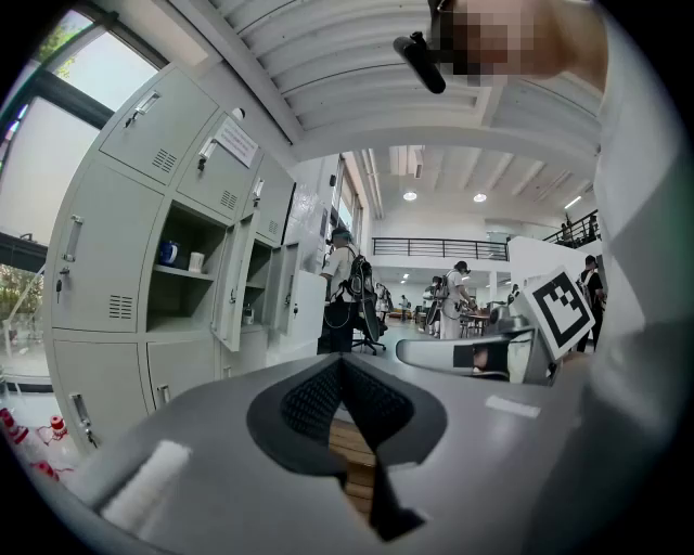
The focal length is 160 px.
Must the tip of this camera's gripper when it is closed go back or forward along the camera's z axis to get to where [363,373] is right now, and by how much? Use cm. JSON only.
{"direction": "back", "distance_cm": 2.6}

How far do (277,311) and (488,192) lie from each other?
694.8 cm

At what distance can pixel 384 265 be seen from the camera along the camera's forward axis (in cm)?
589.1

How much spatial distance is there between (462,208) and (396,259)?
3293 millimetres

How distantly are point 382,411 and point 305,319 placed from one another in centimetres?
105.9

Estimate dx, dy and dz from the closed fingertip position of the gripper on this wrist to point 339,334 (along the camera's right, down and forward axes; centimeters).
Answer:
(-6.3, 50.2, 138.3)

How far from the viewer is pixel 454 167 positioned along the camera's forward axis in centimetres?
388.1

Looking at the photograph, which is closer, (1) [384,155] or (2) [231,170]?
(2) [231,170]

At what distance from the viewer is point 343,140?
4.559 ft

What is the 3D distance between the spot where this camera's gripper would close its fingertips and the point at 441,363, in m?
0.083

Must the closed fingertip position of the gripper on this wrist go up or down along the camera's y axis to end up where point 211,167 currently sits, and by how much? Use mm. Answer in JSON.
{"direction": "up", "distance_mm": 458}

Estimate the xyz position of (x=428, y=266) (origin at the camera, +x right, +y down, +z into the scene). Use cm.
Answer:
(299.1, -34.8, 551.1)

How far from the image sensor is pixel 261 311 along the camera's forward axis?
81.5cm

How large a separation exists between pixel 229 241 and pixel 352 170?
471.5 cm

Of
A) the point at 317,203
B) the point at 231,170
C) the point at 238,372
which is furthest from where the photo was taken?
the point at 317,203

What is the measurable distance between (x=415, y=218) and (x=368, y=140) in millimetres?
5073

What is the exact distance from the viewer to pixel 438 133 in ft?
3.741

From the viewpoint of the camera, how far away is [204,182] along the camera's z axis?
430mm

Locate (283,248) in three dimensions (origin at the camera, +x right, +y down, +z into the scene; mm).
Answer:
(-303, -132, 765)

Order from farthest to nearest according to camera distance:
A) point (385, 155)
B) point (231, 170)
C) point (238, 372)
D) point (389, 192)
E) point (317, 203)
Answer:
point (389, 192), point (385, 155), point (317, 203), point (238, 372), point (231, 170)

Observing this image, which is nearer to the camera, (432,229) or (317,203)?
(317,203)

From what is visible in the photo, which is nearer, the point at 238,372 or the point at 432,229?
the point at 238,372

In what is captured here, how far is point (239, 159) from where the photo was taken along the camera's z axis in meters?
0.542

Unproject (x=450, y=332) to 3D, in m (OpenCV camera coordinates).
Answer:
(1.573, 0.851, 2.142)

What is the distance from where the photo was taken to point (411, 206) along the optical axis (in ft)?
18.898

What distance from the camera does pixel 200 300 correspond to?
567mm

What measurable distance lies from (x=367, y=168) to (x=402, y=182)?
1.471 metres
